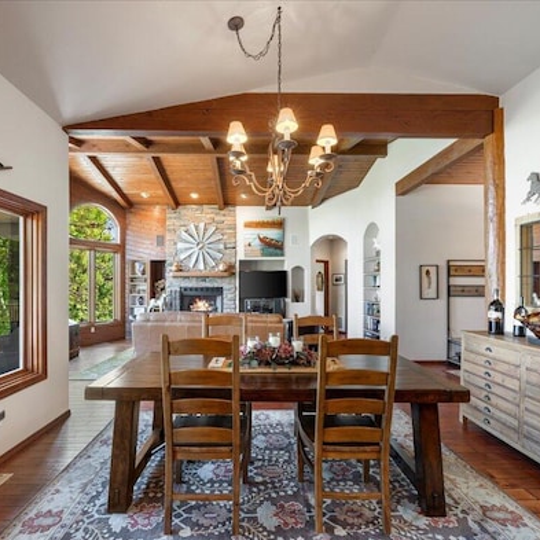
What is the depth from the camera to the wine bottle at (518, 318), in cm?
285.0
